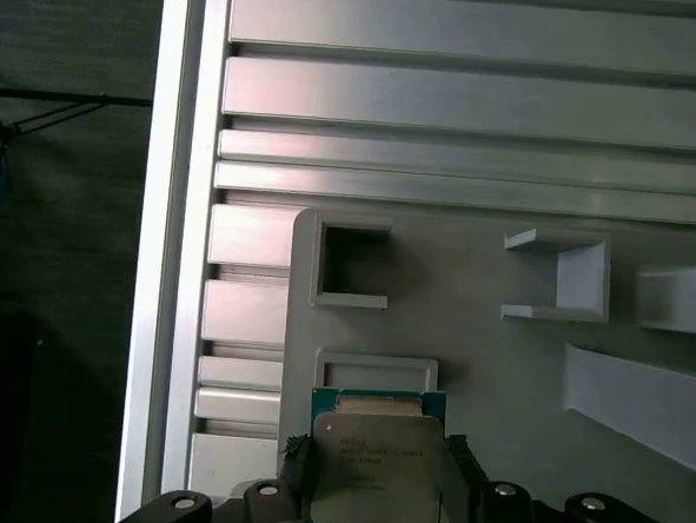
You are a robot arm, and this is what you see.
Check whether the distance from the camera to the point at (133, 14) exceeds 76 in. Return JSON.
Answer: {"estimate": false}
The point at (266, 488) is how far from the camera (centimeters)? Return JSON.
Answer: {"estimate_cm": 10.9}
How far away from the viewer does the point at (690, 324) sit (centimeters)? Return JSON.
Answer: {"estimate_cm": 20.0}
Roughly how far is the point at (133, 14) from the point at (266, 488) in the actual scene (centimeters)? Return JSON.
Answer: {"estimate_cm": 132.5}
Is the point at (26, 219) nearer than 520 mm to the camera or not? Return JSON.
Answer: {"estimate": false}
